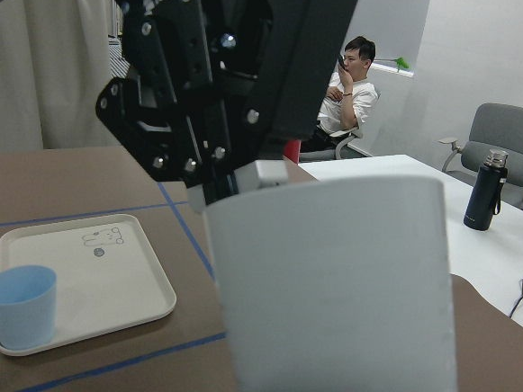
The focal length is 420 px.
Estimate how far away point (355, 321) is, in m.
0.119
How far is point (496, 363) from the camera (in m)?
0.571
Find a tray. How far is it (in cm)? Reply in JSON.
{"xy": [112, 284], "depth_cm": 63.5}
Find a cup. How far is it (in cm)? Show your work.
Position in the image: (27, 286)
Edge pixels: (28, 265), (28, 348)
Apparent size = 348 − 265 = 83 px
Real size ≈ 10.0 cm
Depth = focal length × real size / apparent size = 420 × 10.0 / 83 = 50.6 cm
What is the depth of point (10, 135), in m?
1.464
